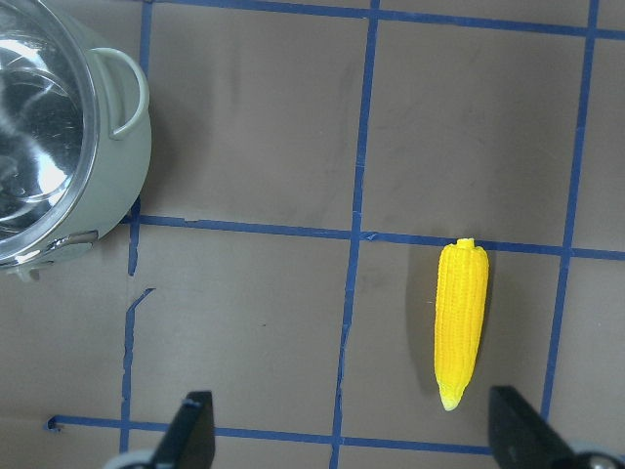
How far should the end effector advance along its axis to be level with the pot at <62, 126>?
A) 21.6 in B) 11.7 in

B) 11.7 in

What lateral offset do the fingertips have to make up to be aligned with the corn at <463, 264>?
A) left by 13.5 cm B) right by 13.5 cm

B) right by 13.5 cm

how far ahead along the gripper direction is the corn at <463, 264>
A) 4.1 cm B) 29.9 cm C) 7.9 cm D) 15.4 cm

B) 29.9 cm

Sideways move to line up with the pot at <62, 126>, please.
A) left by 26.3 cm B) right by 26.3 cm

A) left by 26.3 cm

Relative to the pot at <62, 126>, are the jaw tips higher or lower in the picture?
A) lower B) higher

A) lower

